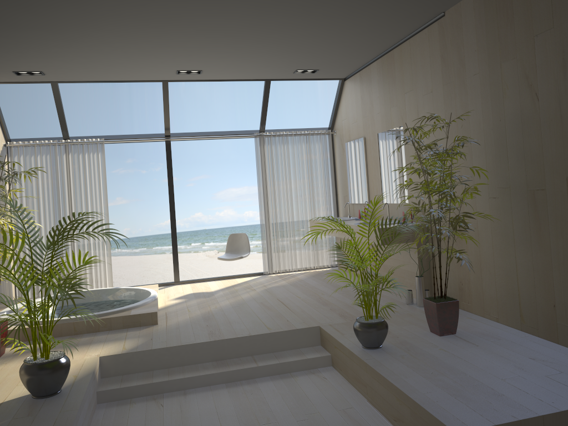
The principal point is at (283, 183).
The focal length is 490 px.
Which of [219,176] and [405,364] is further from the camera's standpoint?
[219,176]

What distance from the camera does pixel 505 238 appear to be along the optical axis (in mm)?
3913

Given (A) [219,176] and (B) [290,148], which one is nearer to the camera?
(B) [290,148]

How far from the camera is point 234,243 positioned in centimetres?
690

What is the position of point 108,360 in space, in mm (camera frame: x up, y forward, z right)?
(-1407, 3897, -1393)

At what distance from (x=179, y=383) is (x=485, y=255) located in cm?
270

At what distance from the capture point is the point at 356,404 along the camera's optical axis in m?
3.31

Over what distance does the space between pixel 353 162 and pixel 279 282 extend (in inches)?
76.1

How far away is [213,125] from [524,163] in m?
14.5

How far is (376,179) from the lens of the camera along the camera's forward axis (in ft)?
20.3

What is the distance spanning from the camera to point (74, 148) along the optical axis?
659cm

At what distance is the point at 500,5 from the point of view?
12.5 feet

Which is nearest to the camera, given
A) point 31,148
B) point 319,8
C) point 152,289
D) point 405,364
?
point 405,364

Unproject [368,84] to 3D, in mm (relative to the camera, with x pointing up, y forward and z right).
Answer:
(1258, 6243, 1068)

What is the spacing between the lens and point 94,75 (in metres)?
5.90

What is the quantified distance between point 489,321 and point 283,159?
394 cm

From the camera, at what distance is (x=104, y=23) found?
421 cm

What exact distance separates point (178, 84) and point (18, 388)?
1484cm

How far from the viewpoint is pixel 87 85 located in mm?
16152

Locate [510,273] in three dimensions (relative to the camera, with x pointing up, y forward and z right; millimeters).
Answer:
(-713, 3883, 1792)

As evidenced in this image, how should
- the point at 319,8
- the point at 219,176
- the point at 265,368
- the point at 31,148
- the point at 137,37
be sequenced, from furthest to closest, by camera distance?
the point at 219,176, the point at 31,148, the point at 137,37, the point at 319,8, the point at 265,368

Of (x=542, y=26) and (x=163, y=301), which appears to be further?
(x=163, y=301)

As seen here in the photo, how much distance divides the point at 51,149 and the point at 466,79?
5200 millimetres
